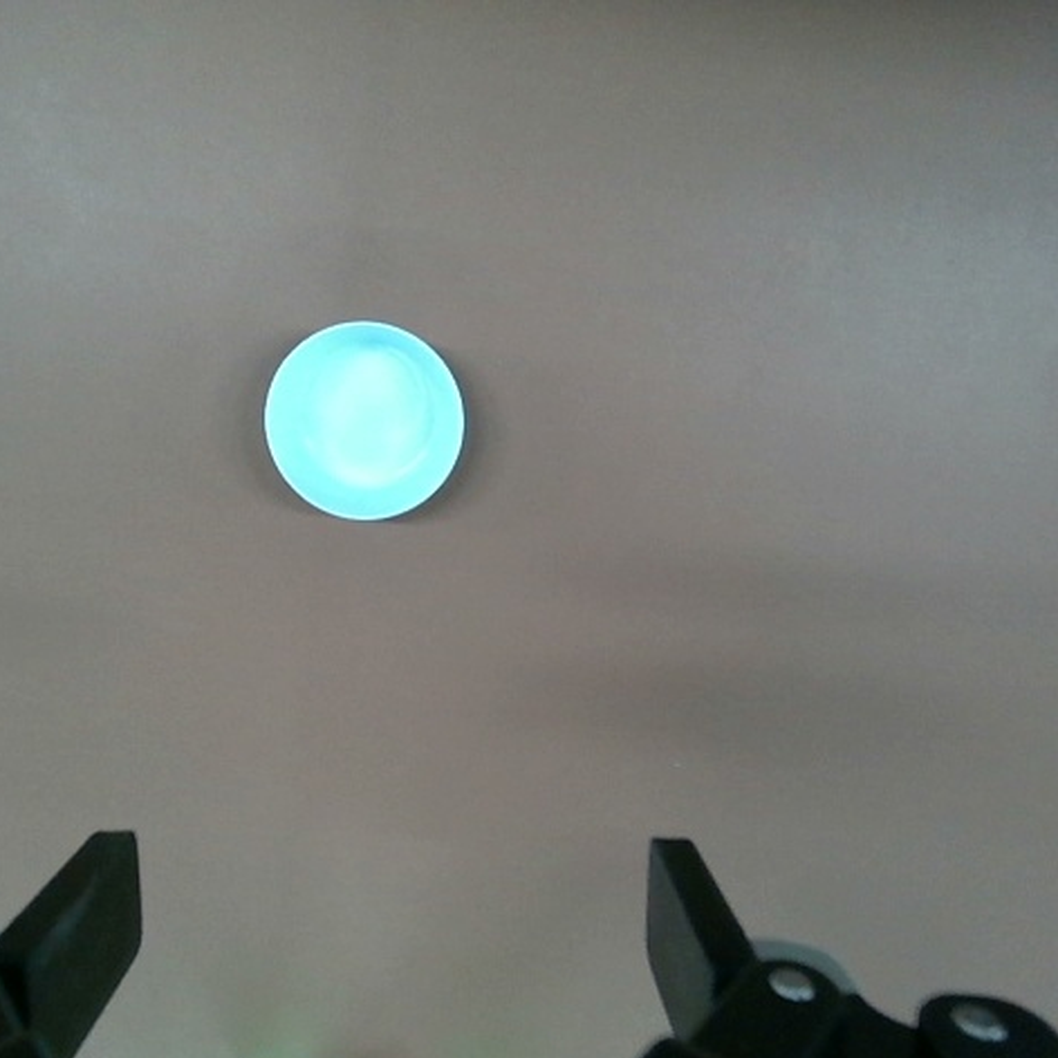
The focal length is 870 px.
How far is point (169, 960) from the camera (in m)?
0.659
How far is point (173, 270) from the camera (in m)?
0.546
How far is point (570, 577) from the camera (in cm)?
59.9
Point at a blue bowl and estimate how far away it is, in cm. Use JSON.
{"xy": [366, 402], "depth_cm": 56.2}
